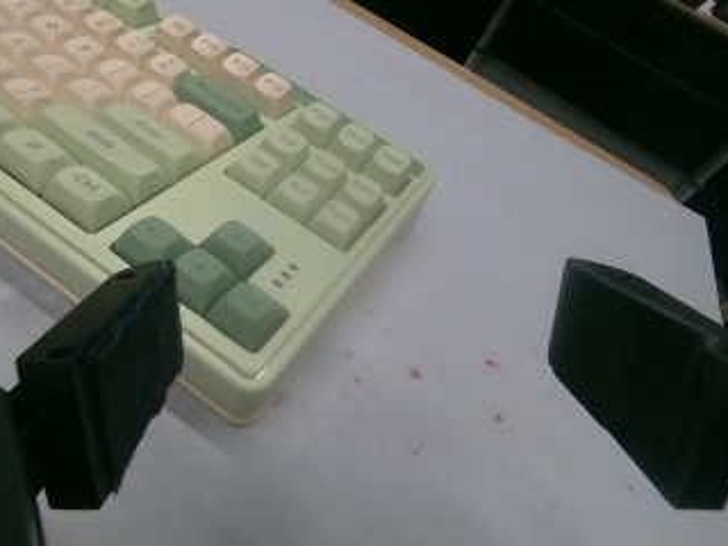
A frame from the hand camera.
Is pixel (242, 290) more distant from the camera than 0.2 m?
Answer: no
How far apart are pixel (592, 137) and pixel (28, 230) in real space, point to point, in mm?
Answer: 1689 mm
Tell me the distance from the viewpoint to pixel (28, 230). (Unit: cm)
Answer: 14.6 cm
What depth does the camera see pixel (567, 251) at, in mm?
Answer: 311 mm
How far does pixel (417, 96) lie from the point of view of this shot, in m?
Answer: 0.376 m
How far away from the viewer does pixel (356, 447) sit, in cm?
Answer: 16.5 cm
